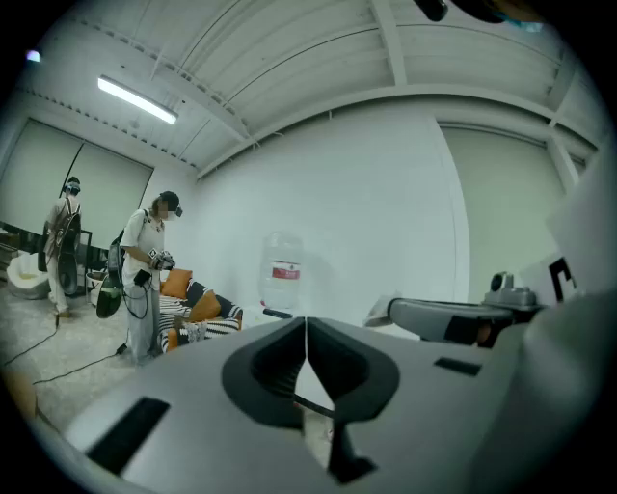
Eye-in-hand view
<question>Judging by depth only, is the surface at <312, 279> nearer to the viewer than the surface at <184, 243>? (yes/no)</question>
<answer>yes</answer>
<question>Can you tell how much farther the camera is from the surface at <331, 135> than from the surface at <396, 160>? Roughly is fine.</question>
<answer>1 ft</answer>
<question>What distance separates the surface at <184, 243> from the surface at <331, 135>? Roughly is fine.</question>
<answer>10 ft</answer>
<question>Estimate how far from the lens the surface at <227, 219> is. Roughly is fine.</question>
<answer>6 ft</answer>
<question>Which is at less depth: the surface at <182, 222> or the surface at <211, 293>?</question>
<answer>the surface at <211, 293></answer>
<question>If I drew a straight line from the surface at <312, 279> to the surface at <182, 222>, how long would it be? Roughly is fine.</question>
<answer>10 ft</answer>
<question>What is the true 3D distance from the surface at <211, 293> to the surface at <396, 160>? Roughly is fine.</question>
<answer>7 ft</answer>
